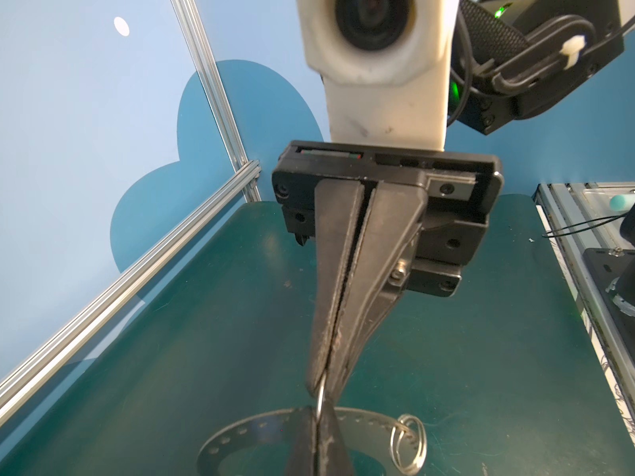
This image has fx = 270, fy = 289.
the point at column 26, row 110 camera depth: 37cm
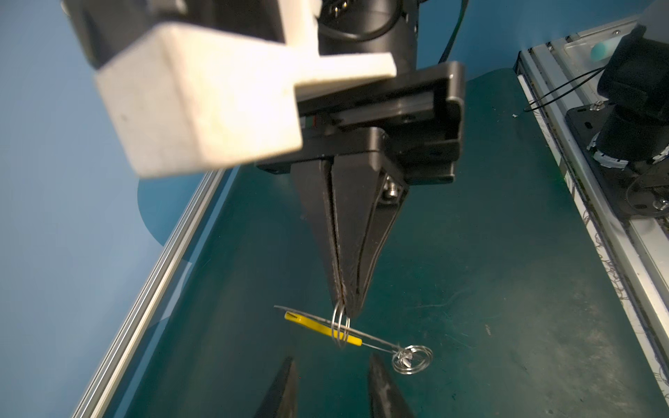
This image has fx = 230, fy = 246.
the point at column 406, row 100 camera depth: 9cm
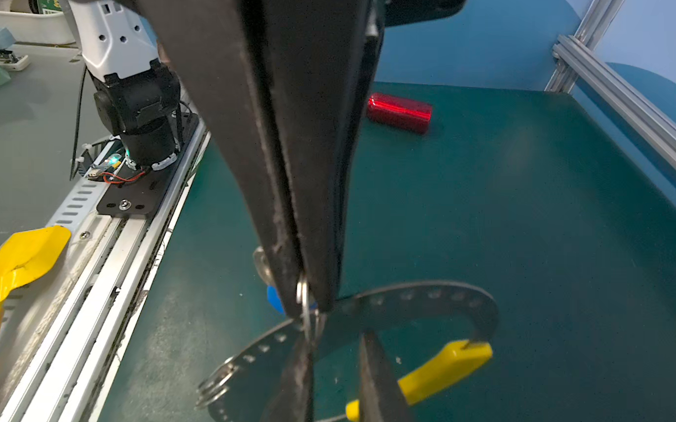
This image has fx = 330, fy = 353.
the point at column 71, row 295 camera depth: 35cm
